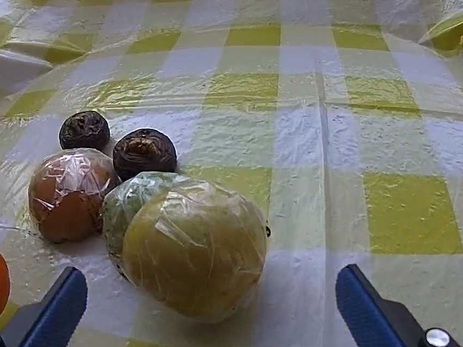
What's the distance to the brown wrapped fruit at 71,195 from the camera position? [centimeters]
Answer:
about 17.2 cm
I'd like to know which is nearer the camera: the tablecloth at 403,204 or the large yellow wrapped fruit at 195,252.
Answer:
the large yellow wrapped fruit
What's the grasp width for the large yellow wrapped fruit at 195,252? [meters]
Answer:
about 0.056 m
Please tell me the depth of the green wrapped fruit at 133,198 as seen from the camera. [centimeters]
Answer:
about 15.5 cm
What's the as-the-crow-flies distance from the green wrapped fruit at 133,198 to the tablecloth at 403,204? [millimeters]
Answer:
about 146 mm
